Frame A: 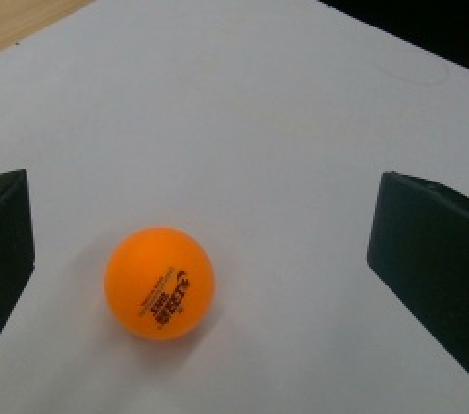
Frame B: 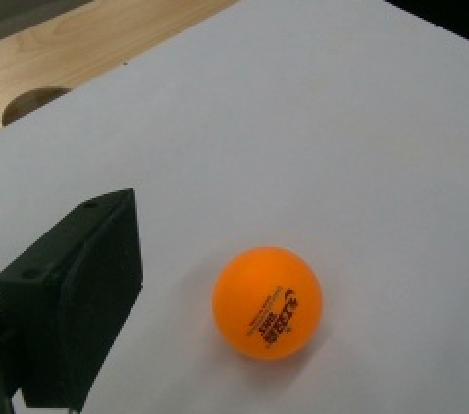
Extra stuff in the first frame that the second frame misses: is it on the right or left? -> right
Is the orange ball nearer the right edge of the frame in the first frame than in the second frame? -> no
